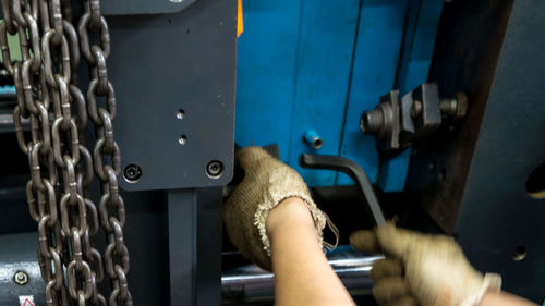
**Question:** Could you estimate how far the worn glove cuff located at (274, 204) is from the camera? Answer in a sentence.
**Answer:** The camera's distance to the worn glove cuff located at (274, 204) comes out to 70.9 cm.

**Question:** Find the depth of the tan work glove located at (262, 200). Answer in a sentence.
**Answer:** The tan work glove located at (262, 200) sits 72.6 cm from the camera.

**Question:** How far does the black metal fitting located at (410, 117) lie from the point of view of this shot? Answer in a sentence.
**Answer:** The depth of the black metal fitting located at (410, 117) is 86.2 cm.

**Question:** What's the camera's distance to the metal pipe located at (264, 281)? Answer in a sentence.
**Answer:** In this image, the depth of the metal pipe located at (264, 281) is roughly 84.3 cm.

**Question:** From the black metal fitting located at (410, 117), how far is the worn glove cuff located at (274, 204)? Answer in a sentence.
**Answer:** From the black metal fitting located at (410, 117) to the worn glove cuff located at (274, 204) it is 30.1 cm.

**Question:** Identify the one closer to the camera: point (543, 131) or point (348, 130). Answer in a sentence.
**Answer:** From the camera's viewpoint, the closer of point (543, 131) and point (348, 130) is point (543, 131).

**Question:** Say whether point (288, 24) is located less than 60 cm from the camera that shot this. Write 1 for yes and 0 for no.
**Answer:** 0

